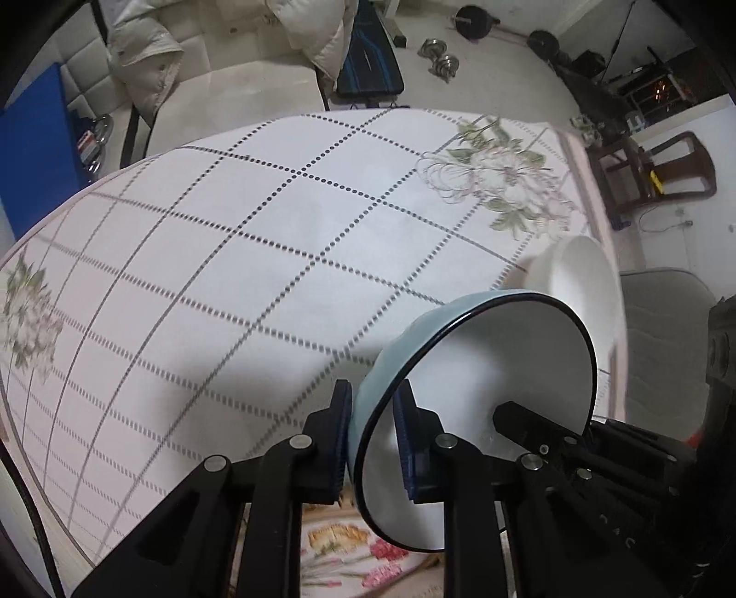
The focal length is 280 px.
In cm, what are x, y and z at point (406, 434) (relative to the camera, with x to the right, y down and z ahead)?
(1.1, 3.6, 7.8)

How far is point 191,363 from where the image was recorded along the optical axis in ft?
0.557

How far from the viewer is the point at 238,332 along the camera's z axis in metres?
0.177

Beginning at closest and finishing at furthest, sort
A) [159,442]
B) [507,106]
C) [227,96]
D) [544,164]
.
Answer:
[159,442]
[544,164]
[227,96]
[507,106]

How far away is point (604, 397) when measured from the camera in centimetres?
25.6

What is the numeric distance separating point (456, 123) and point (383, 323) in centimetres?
20.3

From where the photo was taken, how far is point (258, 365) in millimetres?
180

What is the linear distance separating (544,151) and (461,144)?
125mm

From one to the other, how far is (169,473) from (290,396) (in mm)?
136

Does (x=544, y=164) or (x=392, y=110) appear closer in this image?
(x=392, y=110)

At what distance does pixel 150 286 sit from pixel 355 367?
166 mm

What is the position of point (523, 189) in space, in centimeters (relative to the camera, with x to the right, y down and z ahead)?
(15.2, -12.2, 22.8)

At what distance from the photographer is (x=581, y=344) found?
9.1 centimetres

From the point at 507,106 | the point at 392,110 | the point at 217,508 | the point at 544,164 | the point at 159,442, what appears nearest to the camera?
the point at 217,508

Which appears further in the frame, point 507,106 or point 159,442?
point 507,106

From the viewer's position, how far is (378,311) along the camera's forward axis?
197mm

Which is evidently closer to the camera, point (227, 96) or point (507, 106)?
point (227, 96)

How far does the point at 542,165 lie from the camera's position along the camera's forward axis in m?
0.237

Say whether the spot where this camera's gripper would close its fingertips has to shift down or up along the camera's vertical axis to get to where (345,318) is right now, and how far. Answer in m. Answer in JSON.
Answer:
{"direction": "up", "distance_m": 0.032}

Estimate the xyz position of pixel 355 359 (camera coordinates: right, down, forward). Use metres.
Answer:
(-0.009, 0.032, 0.193)

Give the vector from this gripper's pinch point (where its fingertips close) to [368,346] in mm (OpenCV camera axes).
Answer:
(0, -12, 65)

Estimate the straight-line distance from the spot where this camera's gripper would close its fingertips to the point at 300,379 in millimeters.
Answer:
73

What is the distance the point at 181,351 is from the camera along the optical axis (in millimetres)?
168

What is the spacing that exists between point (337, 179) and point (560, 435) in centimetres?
21.2

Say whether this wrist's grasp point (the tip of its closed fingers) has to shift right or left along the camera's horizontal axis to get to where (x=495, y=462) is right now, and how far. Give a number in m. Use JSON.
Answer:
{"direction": "right", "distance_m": 0.036}

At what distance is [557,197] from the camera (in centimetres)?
23.9

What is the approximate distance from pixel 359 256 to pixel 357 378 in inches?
3.33
